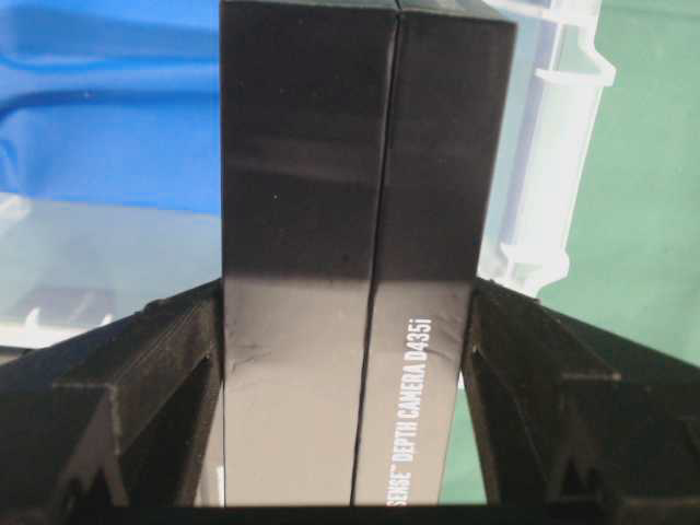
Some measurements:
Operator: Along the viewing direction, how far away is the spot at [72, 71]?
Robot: Roughly 390 millimetres
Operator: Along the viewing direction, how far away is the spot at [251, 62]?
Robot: Roughly 119 millimetres
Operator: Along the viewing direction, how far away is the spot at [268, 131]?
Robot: Roughly 124 millimetres
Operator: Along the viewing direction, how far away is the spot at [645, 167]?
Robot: Roughly 436 millimetres
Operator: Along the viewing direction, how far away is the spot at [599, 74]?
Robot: Roughly 257 millimetres
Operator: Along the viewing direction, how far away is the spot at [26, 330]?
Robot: Roughly 311 millimetres
